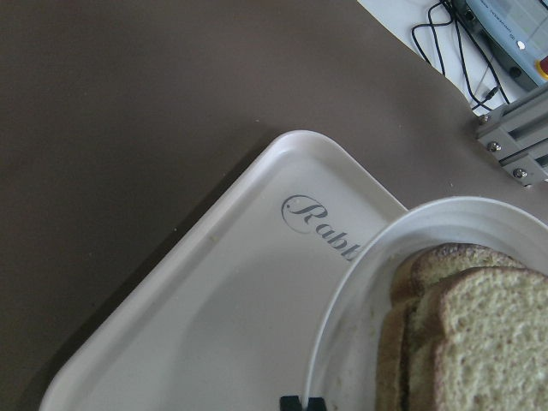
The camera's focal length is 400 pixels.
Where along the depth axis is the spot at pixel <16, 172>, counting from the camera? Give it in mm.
185 millimeters
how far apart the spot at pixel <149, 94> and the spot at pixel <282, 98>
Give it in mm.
87 millimeters
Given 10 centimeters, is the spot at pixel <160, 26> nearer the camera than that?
No
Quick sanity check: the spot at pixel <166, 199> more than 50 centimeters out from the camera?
No
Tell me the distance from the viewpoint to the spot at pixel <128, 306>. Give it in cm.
17.6 centimeters
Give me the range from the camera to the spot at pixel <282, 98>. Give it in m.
0.267 meters
